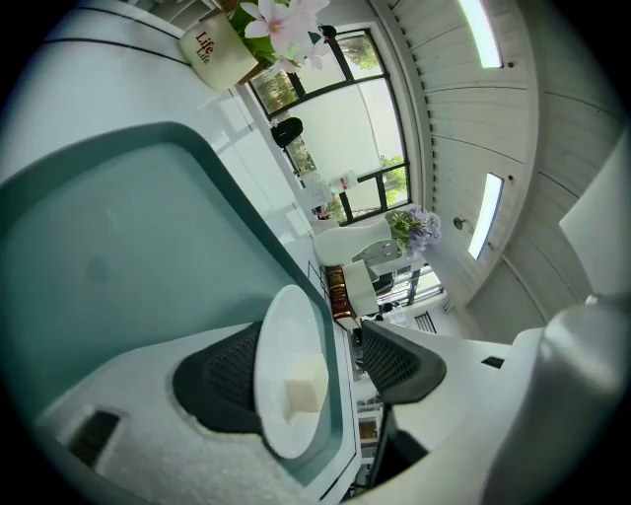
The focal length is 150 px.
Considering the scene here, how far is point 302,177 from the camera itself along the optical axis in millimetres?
2667

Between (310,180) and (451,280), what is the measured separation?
366.6 centimetres

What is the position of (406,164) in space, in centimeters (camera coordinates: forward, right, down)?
(247.9, 184.1, -174.3)

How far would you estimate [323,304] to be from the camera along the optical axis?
277mm

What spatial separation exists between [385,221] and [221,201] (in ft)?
1.20

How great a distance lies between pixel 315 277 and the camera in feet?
1.09

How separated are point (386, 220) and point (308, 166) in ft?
8.72

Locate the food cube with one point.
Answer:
(304, 388)

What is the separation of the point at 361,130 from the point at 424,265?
4019 mm

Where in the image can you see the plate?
(287, 336)

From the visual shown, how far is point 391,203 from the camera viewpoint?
312.7 cm

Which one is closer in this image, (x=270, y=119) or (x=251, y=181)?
(x=251, y=181)

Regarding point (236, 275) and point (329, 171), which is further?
point (329, 171)

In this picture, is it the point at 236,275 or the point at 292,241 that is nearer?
the point at 236,275

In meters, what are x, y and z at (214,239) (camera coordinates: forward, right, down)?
(0.100, -0.077, -0.008)

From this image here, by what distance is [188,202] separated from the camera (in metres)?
0.08

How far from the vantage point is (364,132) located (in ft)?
7.09

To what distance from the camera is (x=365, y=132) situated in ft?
7.09

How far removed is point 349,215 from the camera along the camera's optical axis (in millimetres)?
3319
